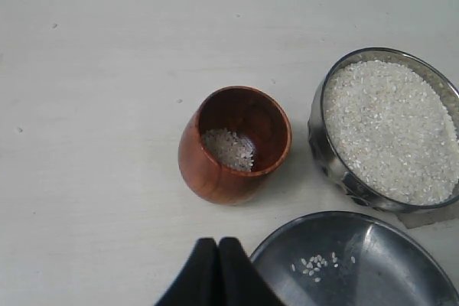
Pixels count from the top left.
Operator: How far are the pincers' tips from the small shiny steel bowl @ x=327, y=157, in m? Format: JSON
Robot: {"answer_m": 0.184}
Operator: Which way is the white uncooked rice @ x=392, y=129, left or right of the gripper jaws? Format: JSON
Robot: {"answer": "right"}
